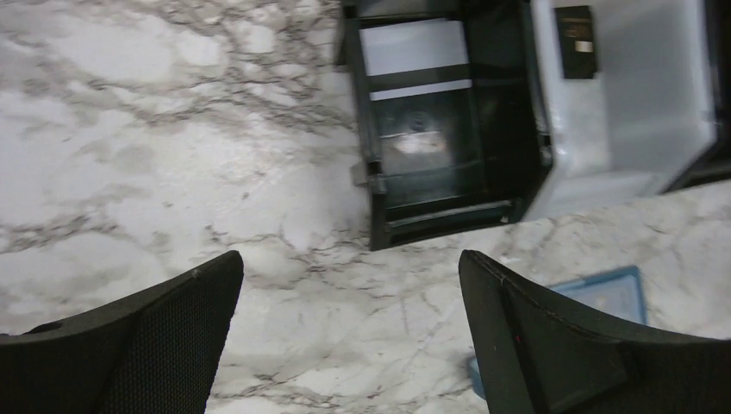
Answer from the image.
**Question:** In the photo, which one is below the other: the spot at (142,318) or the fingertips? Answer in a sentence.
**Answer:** In the photo, the spot at (142,318) is below the fingertips.

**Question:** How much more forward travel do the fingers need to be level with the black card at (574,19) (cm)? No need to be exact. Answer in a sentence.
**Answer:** Counting only the direction the gripper points, the black card at (574,19) is ahead of the jaw tips by 24 cm.

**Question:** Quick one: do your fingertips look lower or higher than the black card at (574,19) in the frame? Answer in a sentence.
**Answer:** The fingertips are lower in the frame.

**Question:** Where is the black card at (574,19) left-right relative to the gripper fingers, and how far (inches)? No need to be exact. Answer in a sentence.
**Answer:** In the left-right direction, the black card at (574,19) is displaced from the claw by 7 in to the right.

